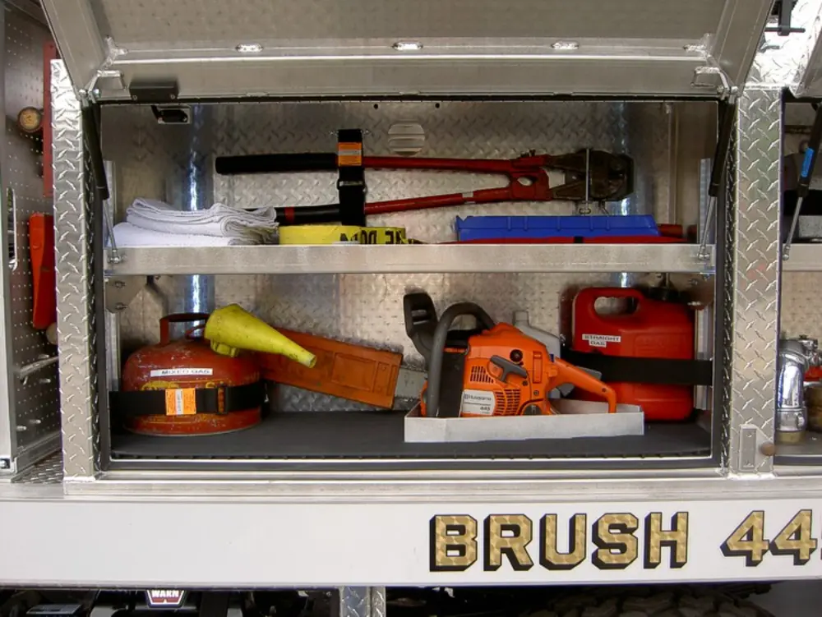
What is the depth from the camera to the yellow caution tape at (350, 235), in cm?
158.1
